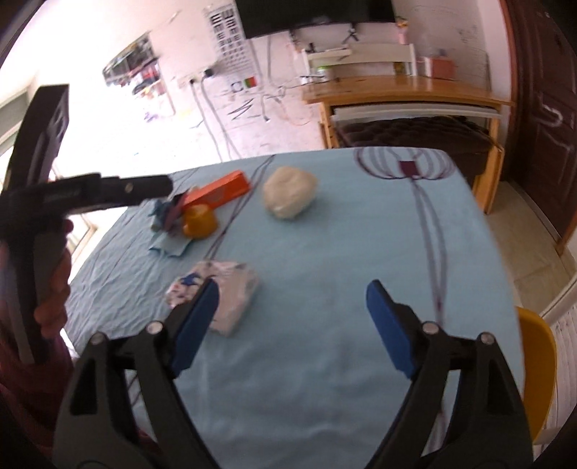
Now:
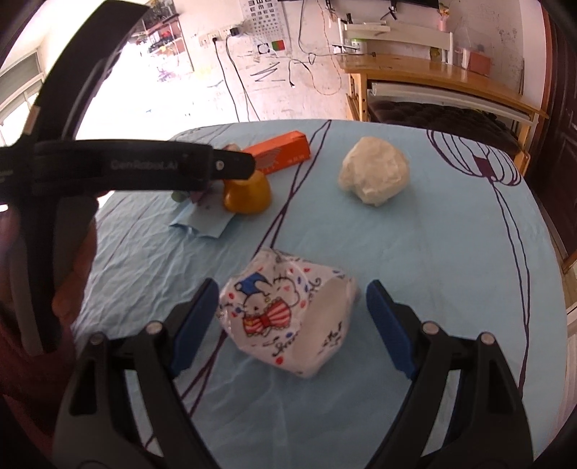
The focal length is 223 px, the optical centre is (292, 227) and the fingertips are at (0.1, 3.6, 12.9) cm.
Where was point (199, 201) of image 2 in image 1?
[169, 231]
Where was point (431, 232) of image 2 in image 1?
[334, 233]
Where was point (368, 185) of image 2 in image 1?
[277, 204]
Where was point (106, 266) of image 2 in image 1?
[104, 283]
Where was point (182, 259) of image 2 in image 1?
[156, 272]
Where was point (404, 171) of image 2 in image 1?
[307, 189]
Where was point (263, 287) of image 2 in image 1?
[198, 281]
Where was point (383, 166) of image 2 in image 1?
[288, 188]
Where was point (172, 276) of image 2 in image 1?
[149, 283]
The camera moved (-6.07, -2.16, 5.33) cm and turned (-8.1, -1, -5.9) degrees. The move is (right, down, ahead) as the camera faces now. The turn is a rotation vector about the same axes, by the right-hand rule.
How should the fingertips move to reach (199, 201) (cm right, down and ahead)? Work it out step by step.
In image 1: (169, 231)
Lens distortion: too large to triangulate
Depth ~ 18.6 cm
Right of the camera ~ -8.3 cm
Down from the camera ~ -2.3 cm
Offset = (right, down, depth) - fingertips = (-8.3, -2.3, 18.6) - (0.1, 3.6, 12.9) = (-8.4, -5.9, 5.7) cm
Would closing now pinch that exact spot? no
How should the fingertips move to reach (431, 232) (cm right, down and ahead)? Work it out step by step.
In image 1: (334, 233)
Lens distortion: too large to triangulate
Depth ~ 14.1 cm
Right of the camera ~ 10.2 cm
Down from the camera ~ 0.3 cm
Offset = (right, down, depth) - fingertips = (10.2, 0.3, 14.1) - (0.1, 3.6, 12.9) = (10.1, -3.3, 1.2) cm
Would closing now pinch that exact spot? no
